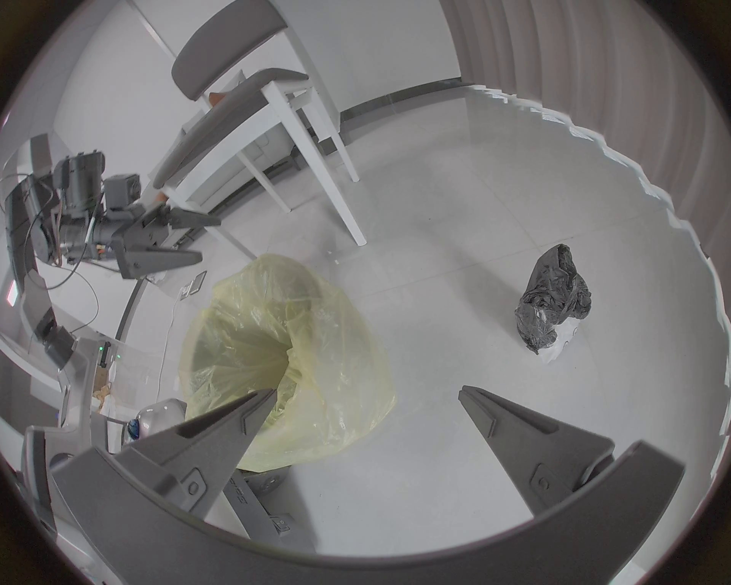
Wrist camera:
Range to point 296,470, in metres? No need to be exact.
0.32 metres

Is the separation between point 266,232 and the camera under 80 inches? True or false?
true

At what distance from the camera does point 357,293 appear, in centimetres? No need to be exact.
48 centimetres

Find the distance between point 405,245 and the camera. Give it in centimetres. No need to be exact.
50 centimetres

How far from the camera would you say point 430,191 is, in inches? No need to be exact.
22 inches

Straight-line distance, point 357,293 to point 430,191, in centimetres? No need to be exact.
40 centimetres

